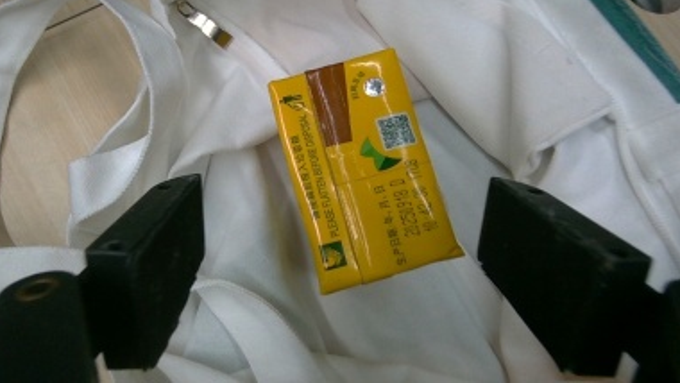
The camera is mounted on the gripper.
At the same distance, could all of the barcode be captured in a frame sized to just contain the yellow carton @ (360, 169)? yes
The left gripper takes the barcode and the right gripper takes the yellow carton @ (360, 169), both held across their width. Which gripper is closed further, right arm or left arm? left arm
